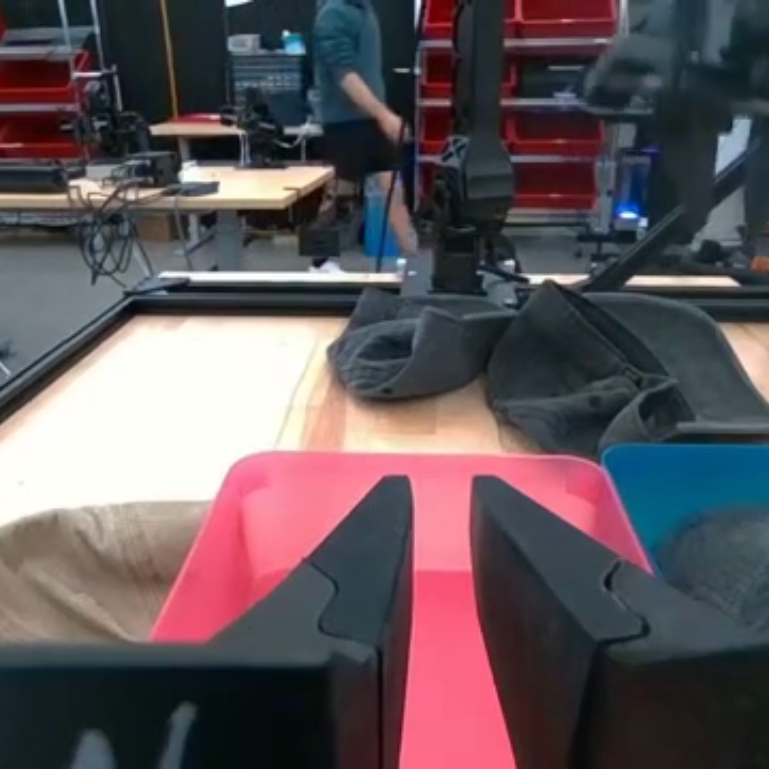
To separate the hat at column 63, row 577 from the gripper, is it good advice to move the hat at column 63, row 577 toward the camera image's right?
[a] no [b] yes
[a] no
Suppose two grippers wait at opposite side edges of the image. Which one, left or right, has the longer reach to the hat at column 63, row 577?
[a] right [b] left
[a] right
